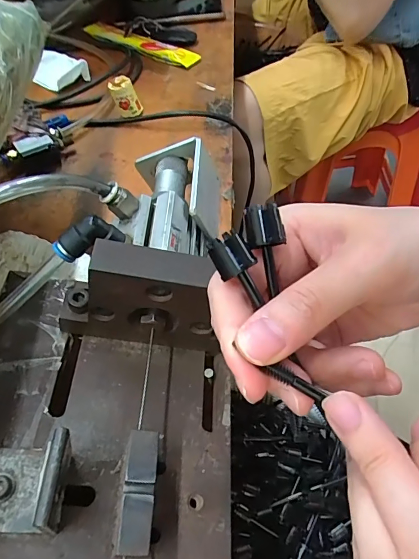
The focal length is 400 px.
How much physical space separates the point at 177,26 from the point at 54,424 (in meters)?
0.590

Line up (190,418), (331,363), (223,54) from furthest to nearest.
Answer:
(223,54), (190,418), (331,363)

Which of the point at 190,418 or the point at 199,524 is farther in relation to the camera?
the point at 190,418

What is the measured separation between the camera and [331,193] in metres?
1.422

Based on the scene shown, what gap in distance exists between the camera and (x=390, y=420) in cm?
38.0

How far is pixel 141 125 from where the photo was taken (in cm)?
44.7

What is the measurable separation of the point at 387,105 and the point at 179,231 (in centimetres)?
69.2

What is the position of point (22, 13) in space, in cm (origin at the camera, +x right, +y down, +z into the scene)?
(-13.8, -19.6, 29.6)

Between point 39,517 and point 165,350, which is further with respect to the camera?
point 165,350

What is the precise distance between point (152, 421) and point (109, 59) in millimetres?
502

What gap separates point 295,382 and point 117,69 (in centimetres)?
52.9

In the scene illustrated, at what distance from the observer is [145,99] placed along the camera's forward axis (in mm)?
480

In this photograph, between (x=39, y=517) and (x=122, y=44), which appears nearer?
(x=39, y=517)

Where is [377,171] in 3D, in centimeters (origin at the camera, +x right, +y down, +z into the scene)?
(55.1, -35.5, 132.4)

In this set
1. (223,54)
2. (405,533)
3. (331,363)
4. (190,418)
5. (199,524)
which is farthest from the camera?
(223,54)

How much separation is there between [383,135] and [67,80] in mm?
697

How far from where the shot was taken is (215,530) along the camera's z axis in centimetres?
20.2

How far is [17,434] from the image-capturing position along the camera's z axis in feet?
0.676

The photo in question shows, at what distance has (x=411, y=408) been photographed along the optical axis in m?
0.381

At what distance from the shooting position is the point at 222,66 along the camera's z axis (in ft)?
1.704

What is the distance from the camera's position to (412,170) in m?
1.026

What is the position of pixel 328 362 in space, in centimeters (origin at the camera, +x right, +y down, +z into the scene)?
(4.4, 3.1, 14.8)

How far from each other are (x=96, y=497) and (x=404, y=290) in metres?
0.172
